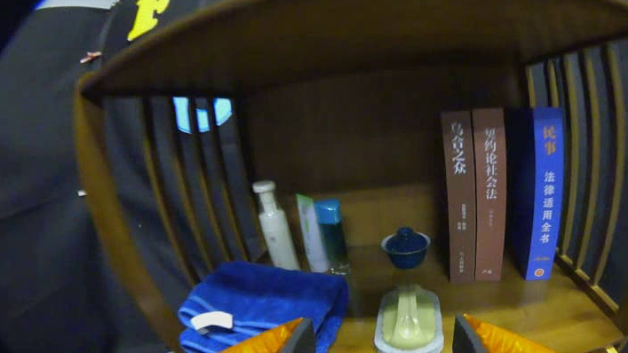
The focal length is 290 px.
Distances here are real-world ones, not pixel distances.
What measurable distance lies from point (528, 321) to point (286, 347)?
29.4 cm

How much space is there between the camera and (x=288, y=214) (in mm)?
590

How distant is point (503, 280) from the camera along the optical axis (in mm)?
316

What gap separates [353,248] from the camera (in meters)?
0.538

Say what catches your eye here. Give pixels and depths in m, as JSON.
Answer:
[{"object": "light oval dish", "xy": [409, 325], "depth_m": 0.237}, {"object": "small dark blue lidded cup", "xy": [405, 247], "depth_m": 0.413}, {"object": "folded blue towel", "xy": [262, 303], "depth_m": 0.304}, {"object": "shelf roof", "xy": [378, 19], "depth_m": 0.235}, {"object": "white bottle", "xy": [276, 225], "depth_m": 0.466}]

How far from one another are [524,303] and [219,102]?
2.026 ft

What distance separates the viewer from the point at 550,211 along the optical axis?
0.882 ft

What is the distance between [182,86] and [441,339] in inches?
19.11

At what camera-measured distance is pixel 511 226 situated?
36.2cm

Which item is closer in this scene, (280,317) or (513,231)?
(280,317)

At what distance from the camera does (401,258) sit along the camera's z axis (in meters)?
0.410

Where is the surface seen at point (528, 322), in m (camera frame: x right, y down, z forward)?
(0.231, 0.186, 0.218)

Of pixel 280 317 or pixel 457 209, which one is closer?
pixel 280 317

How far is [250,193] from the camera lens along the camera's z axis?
0.573m

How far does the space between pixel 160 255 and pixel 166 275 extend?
4.63 inches

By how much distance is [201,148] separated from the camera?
0.444 m

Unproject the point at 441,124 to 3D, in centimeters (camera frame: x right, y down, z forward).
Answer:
(14.8, -7.5, 31.8)

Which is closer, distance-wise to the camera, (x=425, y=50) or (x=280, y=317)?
(x=280, y=317)
